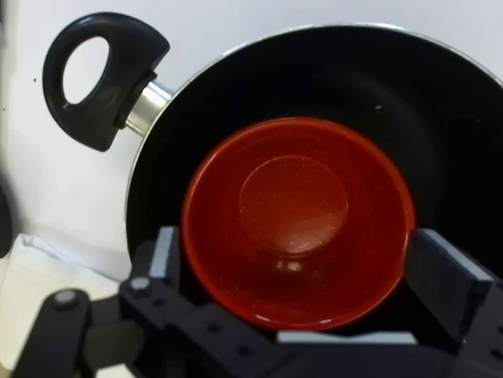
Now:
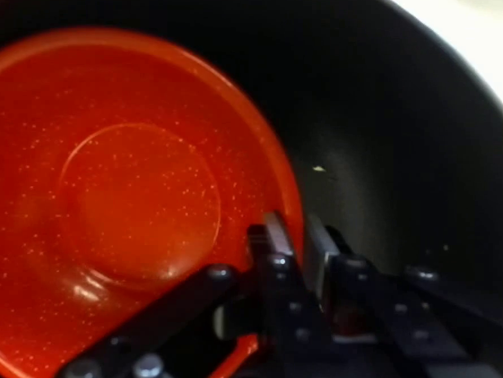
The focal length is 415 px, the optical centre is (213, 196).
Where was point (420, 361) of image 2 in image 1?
on the gripper
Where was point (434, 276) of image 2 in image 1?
on the gripper
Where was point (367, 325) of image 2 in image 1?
on the gripper
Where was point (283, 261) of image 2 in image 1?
on the gripper
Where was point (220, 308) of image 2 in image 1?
on the gripper
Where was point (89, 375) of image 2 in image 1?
on the gripper
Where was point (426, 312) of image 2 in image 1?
on the gripper
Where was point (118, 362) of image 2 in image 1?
on the gripper
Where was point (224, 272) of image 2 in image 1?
on the gripper
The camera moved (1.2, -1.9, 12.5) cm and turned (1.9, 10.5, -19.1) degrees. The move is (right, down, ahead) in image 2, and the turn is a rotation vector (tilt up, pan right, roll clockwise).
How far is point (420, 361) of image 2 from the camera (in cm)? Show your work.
In image 1: it moves with the camera, so can't triangulate
Depth: about 8.2 cm
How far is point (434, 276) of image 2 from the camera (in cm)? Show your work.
In image 1: it moves with the camera, so can't triangulate
Depth: about 12.0 cm
